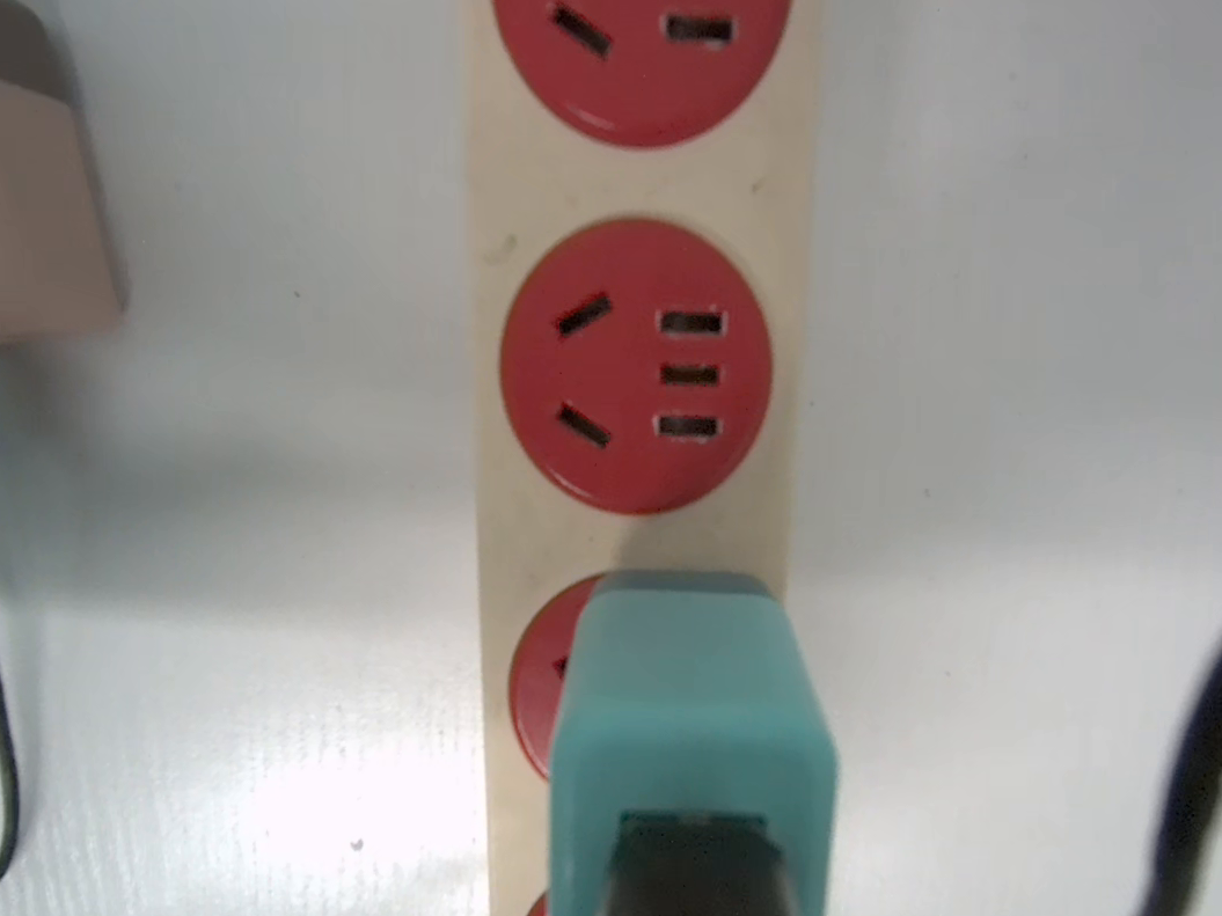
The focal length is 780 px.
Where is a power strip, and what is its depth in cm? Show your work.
Position in the image: (558, 183)
Endpoints: (477, 445), (792, 445)
Apparent size = 792 − 477 = 315 px
Real size ≈ 4.4 cm
Distance from the camera = focal length × real size ÷ apparent size = 780 × 4.4 ÷ 315 = 10.9 cm
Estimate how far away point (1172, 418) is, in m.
0.138
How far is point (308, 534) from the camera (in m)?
0.142
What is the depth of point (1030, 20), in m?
0.123
